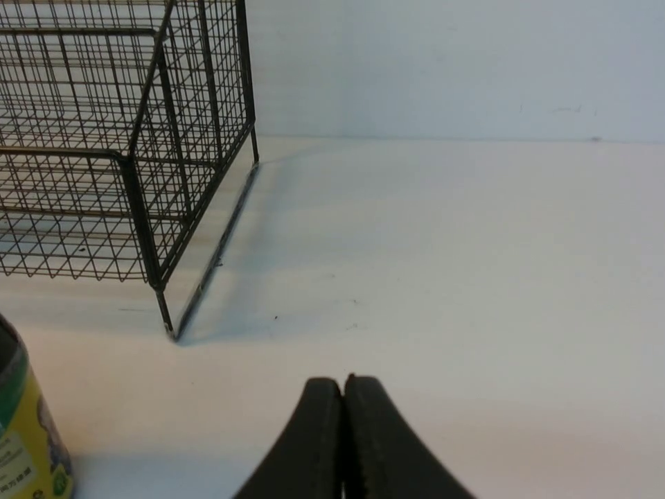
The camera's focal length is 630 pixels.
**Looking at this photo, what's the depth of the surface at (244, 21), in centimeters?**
49

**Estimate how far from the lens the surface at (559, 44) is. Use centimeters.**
52

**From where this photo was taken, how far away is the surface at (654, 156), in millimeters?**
530

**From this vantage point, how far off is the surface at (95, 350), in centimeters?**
36

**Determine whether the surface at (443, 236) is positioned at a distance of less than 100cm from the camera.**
yes

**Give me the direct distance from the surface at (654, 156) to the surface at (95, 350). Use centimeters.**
46

